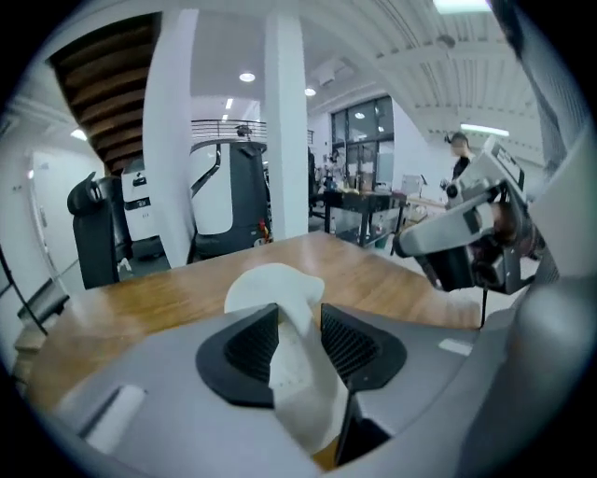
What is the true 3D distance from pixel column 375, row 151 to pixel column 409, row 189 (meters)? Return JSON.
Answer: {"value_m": 2.35}
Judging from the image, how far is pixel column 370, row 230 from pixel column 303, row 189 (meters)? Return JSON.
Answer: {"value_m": 1.07}
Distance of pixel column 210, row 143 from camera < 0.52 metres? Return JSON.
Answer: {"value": false}
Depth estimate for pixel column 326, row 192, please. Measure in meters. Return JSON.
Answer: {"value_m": 1.38}
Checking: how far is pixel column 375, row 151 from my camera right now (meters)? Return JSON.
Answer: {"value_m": 4.92}
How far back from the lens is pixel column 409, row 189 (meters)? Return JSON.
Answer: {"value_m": 3.76}
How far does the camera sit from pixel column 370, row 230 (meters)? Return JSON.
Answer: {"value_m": 1.61}
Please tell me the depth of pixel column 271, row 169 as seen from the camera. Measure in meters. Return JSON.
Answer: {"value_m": 0.99}
